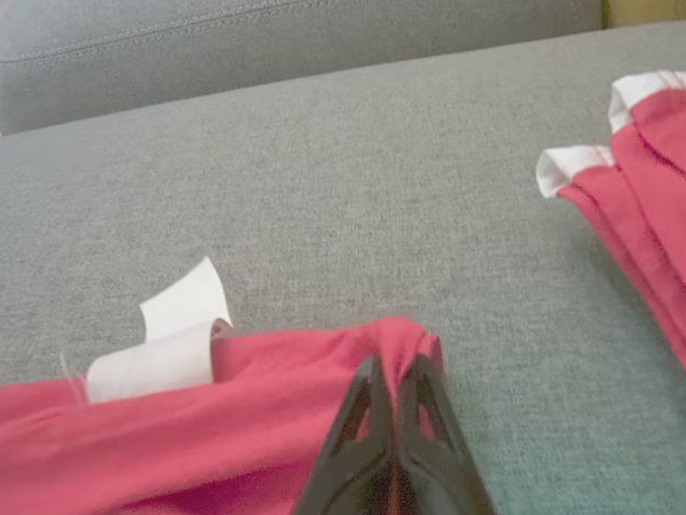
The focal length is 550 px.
distance from camera to the point at (429,96)	10 in.
excess range of the point at (473,148) relative to the point at (503,495)	4 in.
nearer the camera, the point at (620,376) or the point at (573,92)	The point at (620,376).
depth of the point at (538,402)	5 in.
